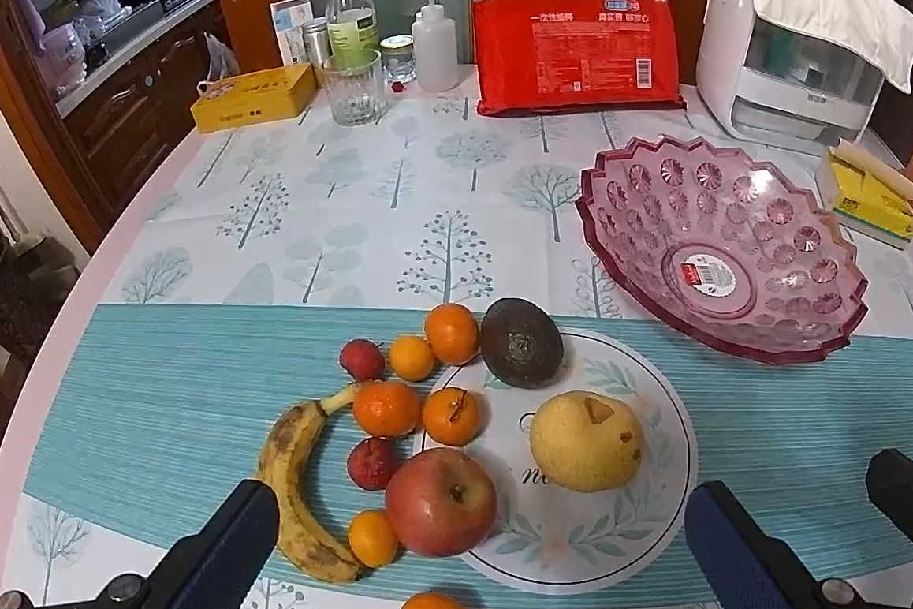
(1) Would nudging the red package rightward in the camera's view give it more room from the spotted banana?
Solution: yes
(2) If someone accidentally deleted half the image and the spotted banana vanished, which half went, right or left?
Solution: left
